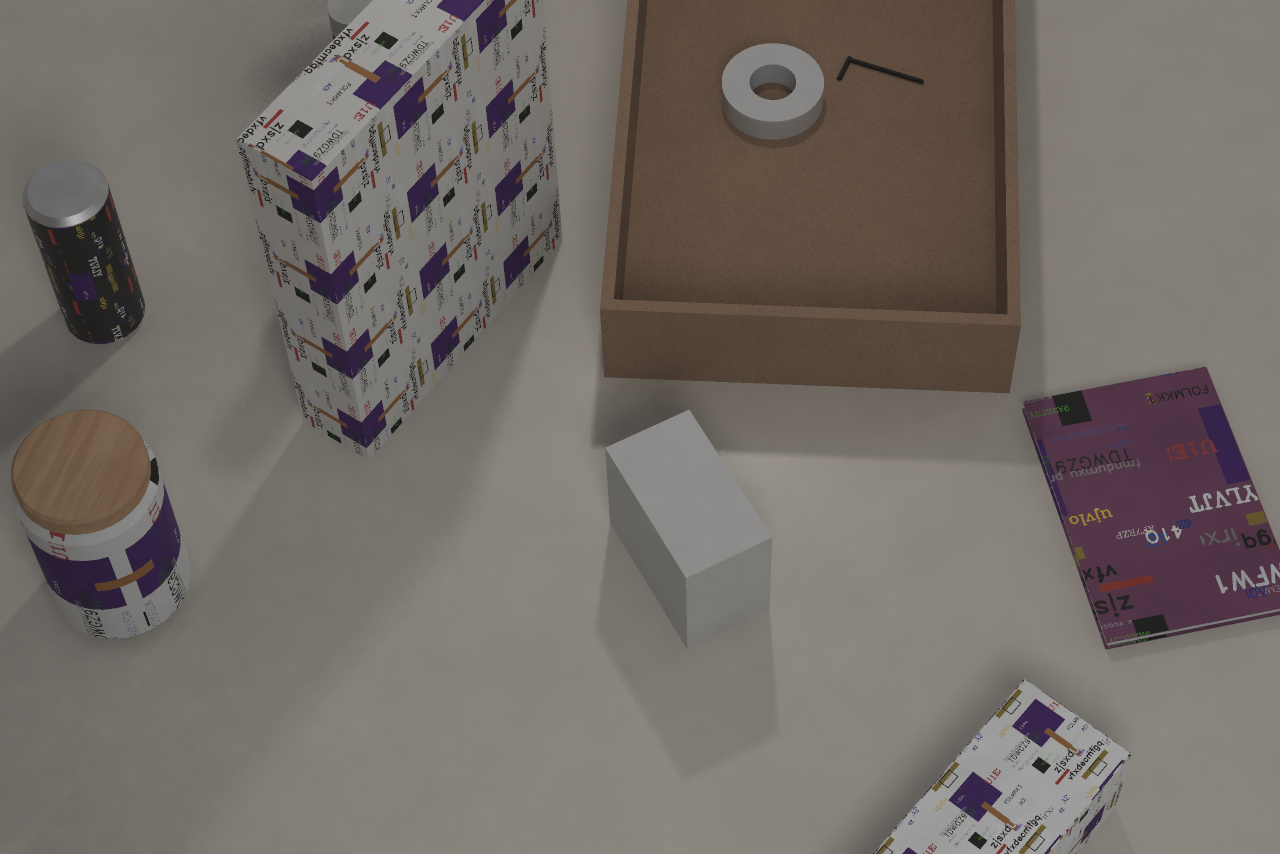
<question>The spot at pixel (779, 379) is how far from the camera? Roughly is fine.</question>
<answer>It's roughly 1.7 m from the lens.</answer>
<question>Where along the depth axis is the hex key at (876, 68), counting from the camera? Roughly is fine.</question>
<answer>Roughly 1.8 m.</answer>
<question>What's the depth to the spot at pixel (1049, 791)? Roughly is fine.</question>
<answer>1.5 m from the camera.</answer>
<question>Quick one: depth of the box at (403, 201)? Roughly is fine.</question>
<answer>Maybe 1.5 m.</answer>
<question>I'd like to know the distance between the hex key at (876, 68) and the jar at (100, 523). Roughly is fine.</question>
<answer>0.7 m or so.</answer>
<question>Has the can at (84, 251) got more than 0.9 m of space between it and the camera? (Y/N)</question>
<answer>Y.</answer>
<question>Are the camera and the spot at pixel (1008, 205) separated by more than 4 m? (Y/N)</question>
<answer>N.</answer>
